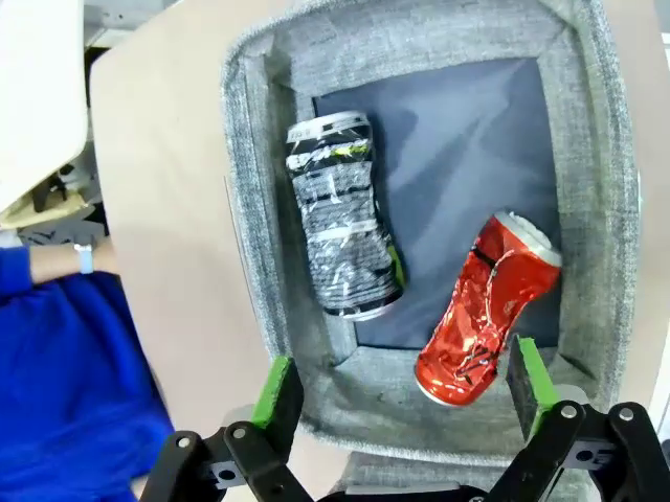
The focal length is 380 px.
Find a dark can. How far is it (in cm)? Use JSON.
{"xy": [342, 215], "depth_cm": 24.1}
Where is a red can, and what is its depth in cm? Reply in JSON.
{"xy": [484, 310], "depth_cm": 21.6}
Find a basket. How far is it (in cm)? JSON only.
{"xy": [607, 209], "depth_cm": 15.7}
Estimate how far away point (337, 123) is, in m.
0.224
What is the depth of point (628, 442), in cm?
6.6
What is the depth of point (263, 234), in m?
0.246
